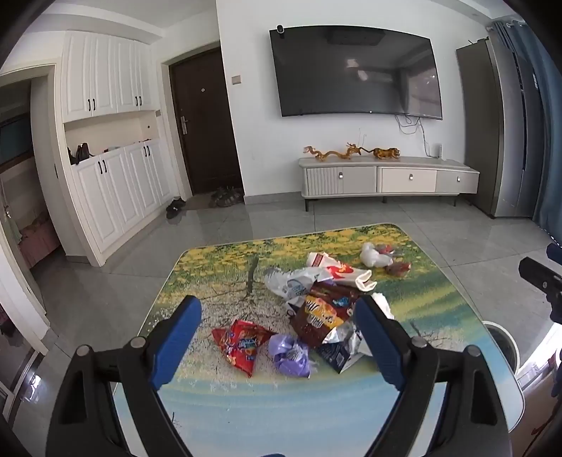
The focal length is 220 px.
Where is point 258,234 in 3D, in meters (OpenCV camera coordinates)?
(-0.167, 0.047, 1.601)

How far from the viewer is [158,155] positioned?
2.315 metres

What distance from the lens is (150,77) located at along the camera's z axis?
1901 millimetres

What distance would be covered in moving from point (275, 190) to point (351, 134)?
91.2 centimetres

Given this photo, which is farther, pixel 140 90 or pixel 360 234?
pixel 140 90

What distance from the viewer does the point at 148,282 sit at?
1.212m

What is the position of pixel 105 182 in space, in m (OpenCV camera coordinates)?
(-1.637, -0.451, 1.509)

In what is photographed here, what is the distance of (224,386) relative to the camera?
0.735 feet

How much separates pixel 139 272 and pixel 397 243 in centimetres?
159.7

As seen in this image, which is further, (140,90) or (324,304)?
(140,90)

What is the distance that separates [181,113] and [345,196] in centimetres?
236.0

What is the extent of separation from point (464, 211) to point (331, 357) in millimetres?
2143

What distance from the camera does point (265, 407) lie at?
0.636 ft

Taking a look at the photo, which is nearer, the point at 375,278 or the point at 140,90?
the point at 375,278

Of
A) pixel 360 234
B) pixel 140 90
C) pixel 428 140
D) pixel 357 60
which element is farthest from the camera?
pixel 140 90

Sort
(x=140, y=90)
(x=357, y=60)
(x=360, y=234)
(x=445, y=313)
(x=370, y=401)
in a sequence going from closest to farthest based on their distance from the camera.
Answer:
(x=370, y=401) → (x=445, y=313) → (x=360, y=234) → (x=357, y=60) → (x=140, y=90)

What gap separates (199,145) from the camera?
2591 mm

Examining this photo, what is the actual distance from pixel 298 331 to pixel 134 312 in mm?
1153

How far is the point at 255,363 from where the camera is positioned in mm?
255

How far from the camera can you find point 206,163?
8.820 feet

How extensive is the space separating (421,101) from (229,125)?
2.167 meters

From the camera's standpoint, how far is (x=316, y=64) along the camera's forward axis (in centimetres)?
146.5

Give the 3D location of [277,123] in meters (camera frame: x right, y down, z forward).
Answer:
(-0.030, -0.954, 1.810)
